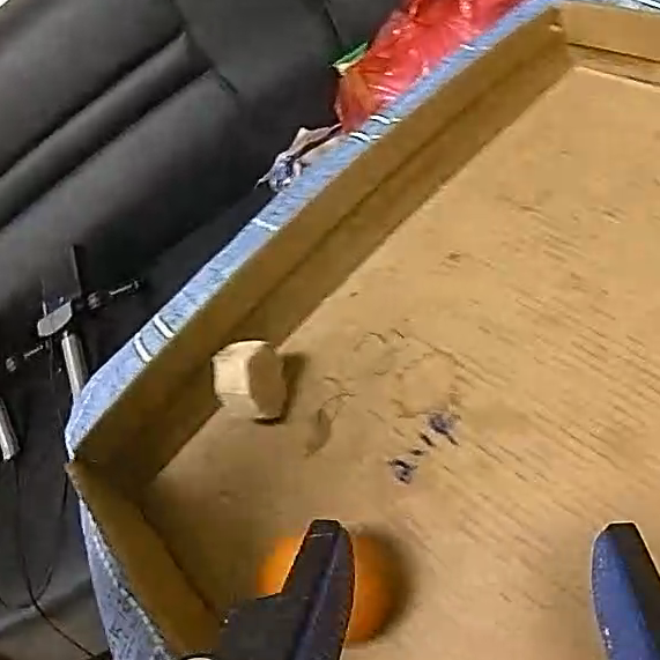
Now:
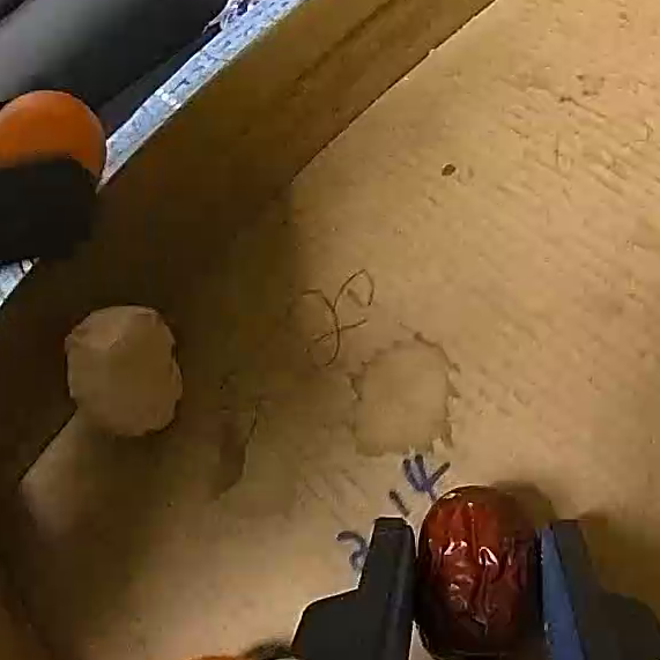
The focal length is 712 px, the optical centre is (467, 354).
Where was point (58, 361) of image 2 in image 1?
[204, 376]
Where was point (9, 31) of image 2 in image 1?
[78, 181]
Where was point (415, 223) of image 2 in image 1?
[435, 289]
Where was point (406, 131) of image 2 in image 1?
[428, 236]
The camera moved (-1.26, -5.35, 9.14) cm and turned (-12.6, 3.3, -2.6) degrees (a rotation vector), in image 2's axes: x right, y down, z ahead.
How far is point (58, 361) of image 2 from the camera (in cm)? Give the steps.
Same point in image 1: (204, 376)
Lens distortion: too large to triangulate
Estimated depth ≈ 16.3 cm
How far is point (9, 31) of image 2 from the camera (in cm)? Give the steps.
Same point in image 1: (78, 181)
Lens distortion: too large to triangulate
Estimated depth ≈ 75.1 cm
